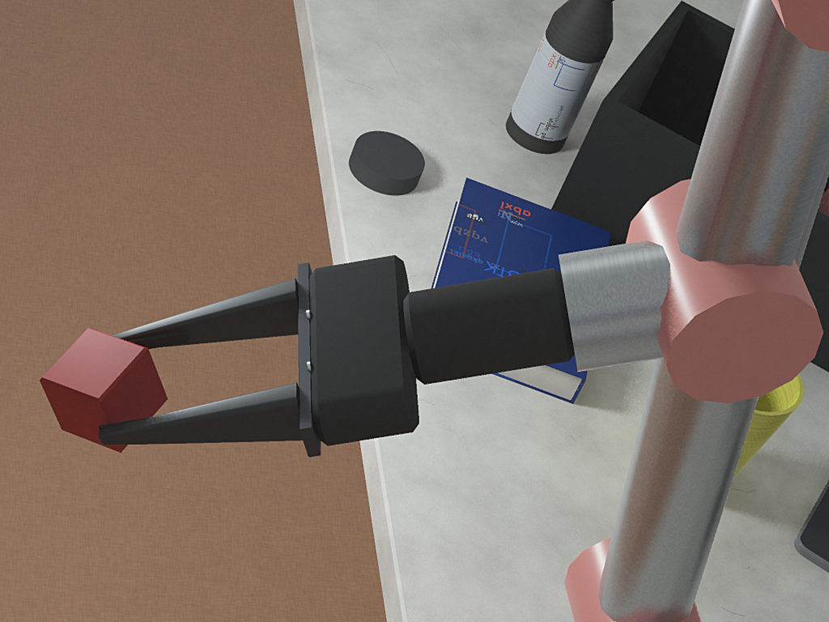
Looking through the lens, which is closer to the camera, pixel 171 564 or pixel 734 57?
pixel 734 57

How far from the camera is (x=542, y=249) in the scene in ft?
4.68

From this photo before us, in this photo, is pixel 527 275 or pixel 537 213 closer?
pixel 527 275

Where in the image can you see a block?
(102, 385)

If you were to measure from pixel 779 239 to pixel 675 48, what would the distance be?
2.706 feet

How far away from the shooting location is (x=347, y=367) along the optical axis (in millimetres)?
827

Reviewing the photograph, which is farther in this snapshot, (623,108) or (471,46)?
(471,46)

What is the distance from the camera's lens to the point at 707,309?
2.596ft

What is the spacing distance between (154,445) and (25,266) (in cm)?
29.8

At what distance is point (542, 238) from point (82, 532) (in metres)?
0.72

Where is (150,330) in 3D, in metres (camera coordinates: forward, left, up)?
(0.878, 0.125, -0.009)

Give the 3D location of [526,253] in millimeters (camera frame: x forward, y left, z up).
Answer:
(1417, -86, 44)

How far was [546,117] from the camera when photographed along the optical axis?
5.049 ft

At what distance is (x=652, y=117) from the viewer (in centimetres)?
163.9

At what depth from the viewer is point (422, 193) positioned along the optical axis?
1.48 m

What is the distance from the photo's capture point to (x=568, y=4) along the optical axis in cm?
149.4

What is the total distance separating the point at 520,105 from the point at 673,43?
0.498 feet

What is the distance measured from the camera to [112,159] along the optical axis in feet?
7.75
